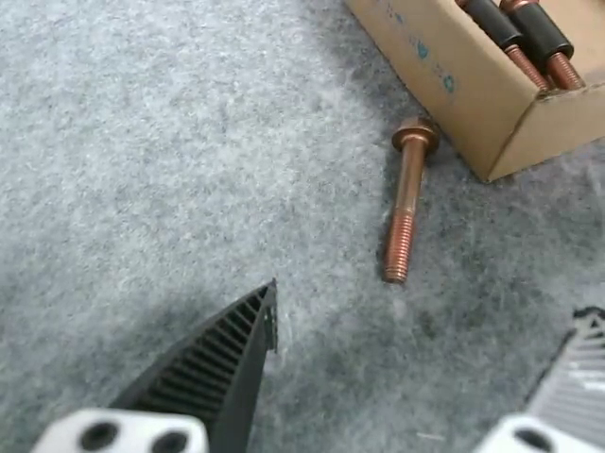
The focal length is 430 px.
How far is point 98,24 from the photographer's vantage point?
0.864ft

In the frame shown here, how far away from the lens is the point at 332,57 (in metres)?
0.236

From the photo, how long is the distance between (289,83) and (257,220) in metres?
0.086

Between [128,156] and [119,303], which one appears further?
[128,156]

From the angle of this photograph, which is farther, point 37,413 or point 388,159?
point 388,159

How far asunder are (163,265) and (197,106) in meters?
0.091

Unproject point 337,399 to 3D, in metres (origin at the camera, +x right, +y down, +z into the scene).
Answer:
(0.012, 0.060, 0.147)

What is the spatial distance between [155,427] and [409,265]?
12.3 centimetres

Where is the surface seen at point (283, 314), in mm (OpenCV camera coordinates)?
(-7, 34, 163)

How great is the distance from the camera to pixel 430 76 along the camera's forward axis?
0.196 meters

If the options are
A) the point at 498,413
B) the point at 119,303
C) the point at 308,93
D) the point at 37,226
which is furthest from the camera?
the point at 308,93

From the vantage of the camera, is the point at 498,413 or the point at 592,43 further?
the point at 592,43

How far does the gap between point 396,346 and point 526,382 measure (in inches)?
1.74

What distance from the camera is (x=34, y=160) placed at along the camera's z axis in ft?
0.690

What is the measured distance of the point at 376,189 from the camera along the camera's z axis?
0.623 feet

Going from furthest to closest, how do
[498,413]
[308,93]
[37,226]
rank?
[308,93], [37,226], [498,413]

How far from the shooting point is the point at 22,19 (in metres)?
0.272

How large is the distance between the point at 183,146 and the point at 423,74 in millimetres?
120

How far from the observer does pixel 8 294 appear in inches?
6.85

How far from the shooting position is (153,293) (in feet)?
0.561

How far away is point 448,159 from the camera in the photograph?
19.6cm

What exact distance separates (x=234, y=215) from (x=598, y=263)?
14.8 cm

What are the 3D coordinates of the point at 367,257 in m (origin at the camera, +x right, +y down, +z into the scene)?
(0.027, 0.013, 0.174)
